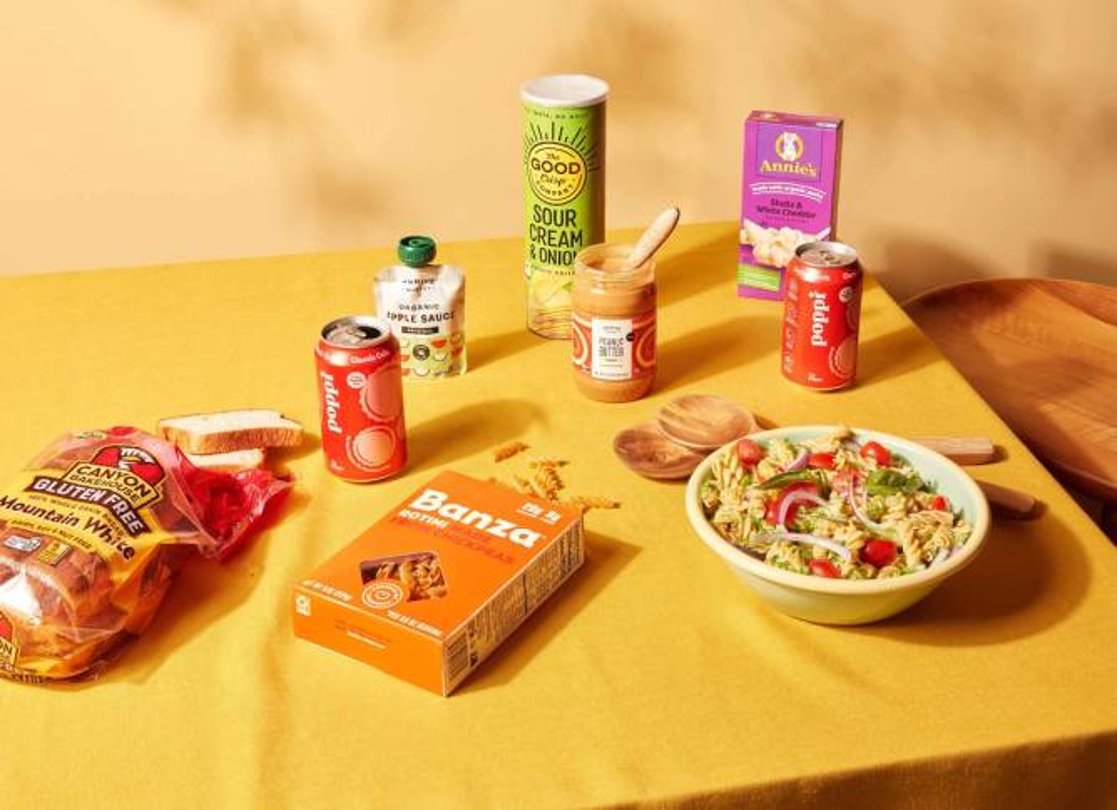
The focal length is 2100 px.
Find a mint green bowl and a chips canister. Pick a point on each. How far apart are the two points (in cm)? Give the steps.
Mint green bowl: at (850, 589), depth ~ 137.0 cm
Chips canister: at (561, 191), depth ~ 180.8 cm
Difference in the image plane ~ 35.8 cm
Depth difference = 180.8 - 137.0 = 43.8 cm
Total distance = sqrt(difference in the image plane**2 + depth difference**2) = sqrt(35.8**2 + 43.8**2) = 56.6 cm
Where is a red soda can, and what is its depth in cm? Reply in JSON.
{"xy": [362, 399], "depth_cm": 155.7}
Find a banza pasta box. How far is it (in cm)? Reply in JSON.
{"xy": [438, 579], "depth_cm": 141.5}
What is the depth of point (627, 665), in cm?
139.3
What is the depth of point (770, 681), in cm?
137.5
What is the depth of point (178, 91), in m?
2.148
